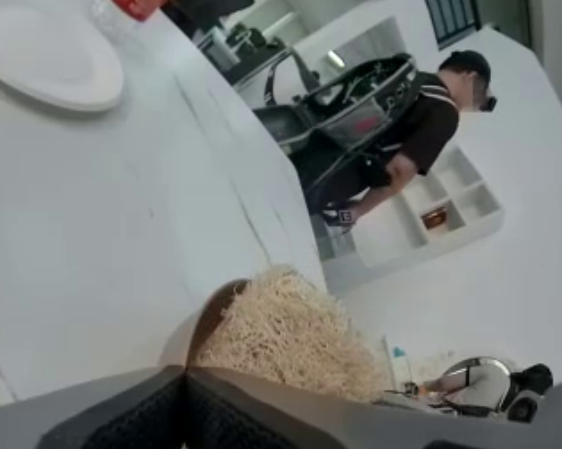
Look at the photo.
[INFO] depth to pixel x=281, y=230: 43.6 centimeters
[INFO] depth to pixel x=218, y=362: 10.3 centimeters
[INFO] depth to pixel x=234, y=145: 41.3 centimeters
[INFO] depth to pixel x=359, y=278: 222.5 centimeters
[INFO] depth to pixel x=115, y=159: 16.2 centimeters
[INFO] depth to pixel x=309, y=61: 310.5 centimeters
